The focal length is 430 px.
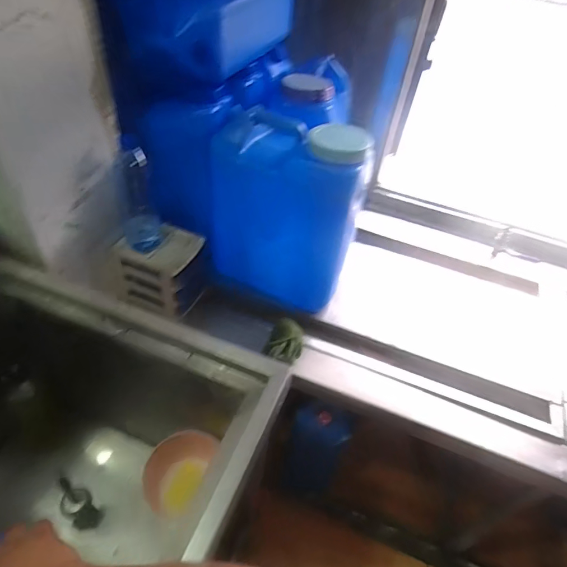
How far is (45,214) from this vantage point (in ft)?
2.467

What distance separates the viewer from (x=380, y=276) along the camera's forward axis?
1.430m

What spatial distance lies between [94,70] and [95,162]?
0.523 ft

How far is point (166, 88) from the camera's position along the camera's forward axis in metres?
0.922

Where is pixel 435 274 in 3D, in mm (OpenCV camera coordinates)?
(486, -28, 1375)

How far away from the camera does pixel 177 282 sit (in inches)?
37.44

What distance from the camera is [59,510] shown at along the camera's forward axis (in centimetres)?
85.3

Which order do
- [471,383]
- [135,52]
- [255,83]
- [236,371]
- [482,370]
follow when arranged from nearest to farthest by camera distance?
1. [236,371]
2. [135,52]
3. [471,383]
4. [255,83]
5. [482,370]

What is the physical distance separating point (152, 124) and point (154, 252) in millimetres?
284

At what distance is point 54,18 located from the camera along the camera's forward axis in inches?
25.41

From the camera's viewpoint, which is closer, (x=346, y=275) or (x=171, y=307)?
(x=171, y=307)

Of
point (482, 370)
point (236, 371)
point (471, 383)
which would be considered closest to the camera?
point (236, 371)

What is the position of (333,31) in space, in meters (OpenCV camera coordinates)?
(0.185, -0.931, 1.583)

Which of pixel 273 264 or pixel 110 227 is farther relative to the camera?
pixel 273 264

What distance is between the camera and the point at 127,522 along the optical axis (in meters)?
0.919

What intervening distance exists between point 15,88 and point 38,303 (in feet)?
1.144

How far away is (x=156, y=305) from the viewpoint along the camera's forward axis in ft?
3.539

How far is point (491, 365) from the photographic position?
4.486 feet

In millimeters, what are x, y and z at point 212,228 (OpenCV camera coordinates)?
(-177, -136, 1065)

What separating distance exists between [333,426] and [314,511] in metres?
0.423

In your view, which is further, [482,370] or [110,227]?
[482,370]

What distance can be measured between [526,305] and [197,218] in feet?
3.327

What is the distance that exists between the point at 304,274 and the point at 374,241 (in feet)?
1.604
